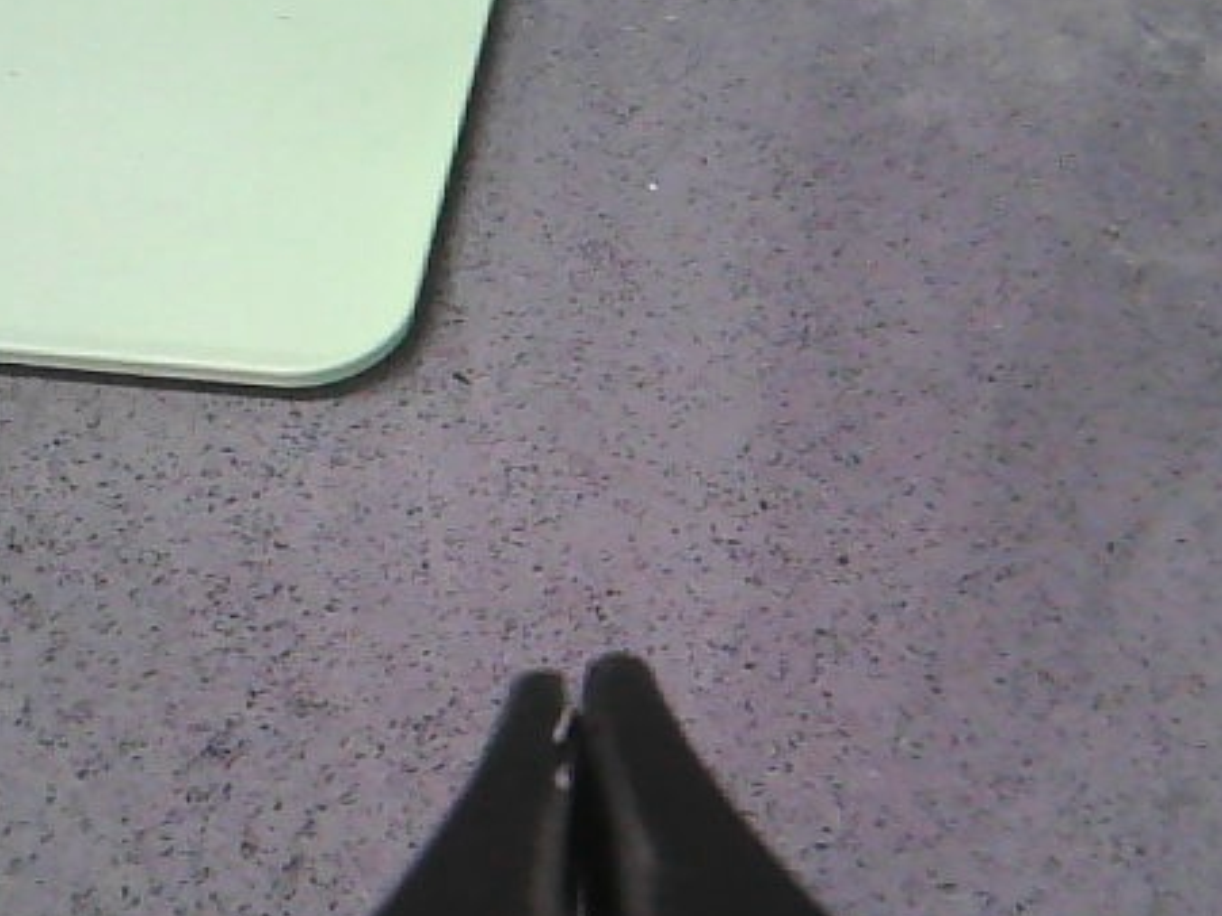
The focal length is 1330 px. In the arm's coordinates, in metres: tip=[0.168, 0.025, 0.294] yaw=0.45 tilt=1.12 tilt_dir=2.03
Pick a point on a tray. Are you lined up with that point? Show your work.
Tray: pixel (44, 128)
Going straight down, the gripper lands: below the picture
Offset right in the picture ≈ -0.195 m
Offset up in the picture ≈ 0.344 m
Picture right, in the arm's axes = (cos(yaw), sin(yaw)) = (cos(0.45), sin(0.45)) = (0.900, 0.435)
Picture up, in the arm's axes = (-sin(yaw), cos(yaw)) = (-0.435, 0.900)
Move = offset right × picture right + offset up × picture up = -0.195 × (0.900, 0.435) + 0.344 × (-0.435, 0.900) = (-0.325, 0.225) m
Target = tip + move = (0.168, 0.025) + (-0.325, 0.225) = (-0.157, 0.250) m
Distance to move = √((-0.325)² + 0.225²) = 0.395 m
Lined up (within 0.02 m)? 0.395 ≥ 0.02, so no
